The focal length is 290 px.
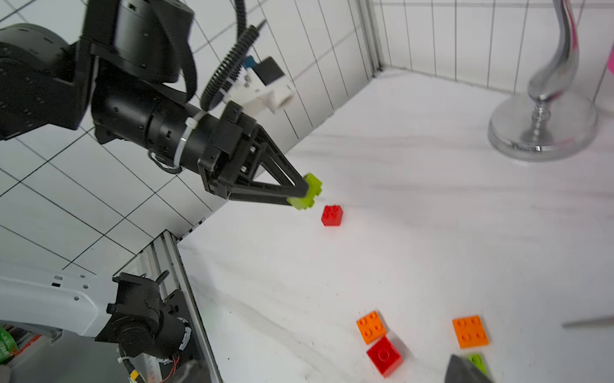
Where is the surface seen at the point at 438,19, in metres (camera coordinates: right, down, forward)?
(0.288, -0.347, 0.631)

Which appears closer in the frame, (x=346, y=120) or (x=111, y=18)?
(x=111, y=18)

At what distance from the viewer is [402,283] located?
1.332 feet

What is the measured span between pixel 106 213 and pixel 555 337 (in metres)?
0.818

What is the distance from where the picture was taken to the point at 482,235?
40.4 cm

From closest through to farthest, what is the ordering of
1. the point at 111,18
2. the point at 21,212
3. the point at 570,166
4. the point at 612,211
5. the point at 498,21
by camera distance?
the point at 111,18 → the point at 612,211 → the point at 570,166 → the point at 498,21 → the point at 21,212

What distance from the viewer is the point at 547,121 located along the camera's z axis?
18.07 inches

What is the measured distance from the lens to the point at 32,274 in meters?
0.358

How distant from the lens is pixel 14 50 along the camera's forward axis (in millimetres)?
225

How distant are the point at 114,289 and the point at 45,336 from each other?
0.437 m

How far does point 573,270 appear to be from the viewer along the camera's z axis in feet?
1.076

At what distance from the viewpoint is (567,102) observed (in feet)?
1.554

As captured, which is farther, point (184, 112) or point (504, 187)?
point (504, 187)

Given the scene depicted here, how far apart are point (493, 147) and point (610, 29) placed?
8.10 inches

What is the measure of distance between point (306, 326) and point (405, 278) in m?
0.165

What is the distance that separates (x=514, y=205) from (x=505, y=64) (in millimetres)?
300

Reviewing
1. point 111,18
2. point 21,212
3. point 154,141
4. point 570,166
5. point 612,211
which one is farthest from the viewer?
point 21,212

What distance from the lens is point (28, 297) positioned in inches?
13.46

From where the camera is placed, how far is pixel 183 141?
0.906 ft

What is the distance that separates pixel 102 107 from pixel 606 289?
556 mm

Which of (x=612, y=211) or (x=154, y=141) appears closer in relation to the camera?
(x=154, y=141)

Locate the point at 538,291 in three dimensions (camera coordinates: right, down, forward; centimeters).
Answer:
(28.8, 11.6, 32.9)

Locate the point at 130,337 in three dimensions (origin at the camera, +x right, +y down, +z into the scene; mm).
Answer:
(-247, 193, 404)
